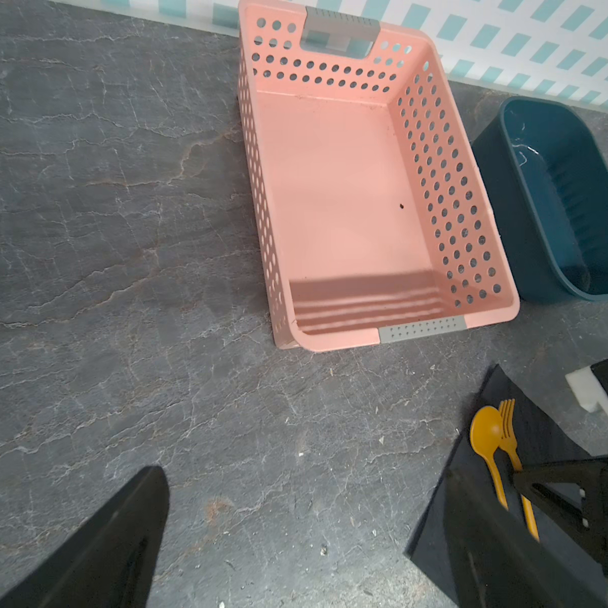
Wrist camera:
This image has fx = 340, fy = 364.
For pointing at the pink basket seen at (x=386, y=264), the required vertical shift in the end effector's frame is down.
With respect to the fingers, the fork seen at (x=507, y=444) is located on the right.
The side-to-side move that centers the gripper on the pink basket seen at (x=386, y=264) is 4 inches right.
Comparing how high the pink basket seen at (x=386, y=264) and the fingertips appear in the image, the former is higher.
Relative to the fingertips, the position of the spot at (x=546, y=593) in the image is lower.
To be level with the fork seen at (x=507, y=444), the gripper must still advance 7 inches.
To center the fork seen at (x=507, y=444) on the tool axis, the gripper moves 8 inches right and 8 inches down.
